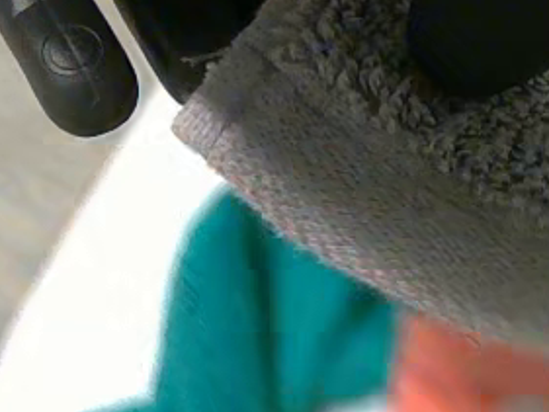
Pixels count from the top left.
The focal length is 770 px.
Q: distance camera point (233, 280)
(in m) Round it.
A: ~0.26 metres.
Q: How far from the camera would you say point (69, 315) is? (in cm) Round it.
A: ~58 centimetres.
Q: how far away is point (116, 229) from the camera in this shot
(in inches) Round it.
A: ~23 inches.
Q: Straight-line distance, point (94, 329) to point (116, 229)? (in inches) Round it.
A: ~4 inches.
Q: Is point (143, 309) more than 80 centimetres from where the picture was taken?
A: No.
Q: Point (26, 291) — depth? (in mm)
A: ~697 millimetres.
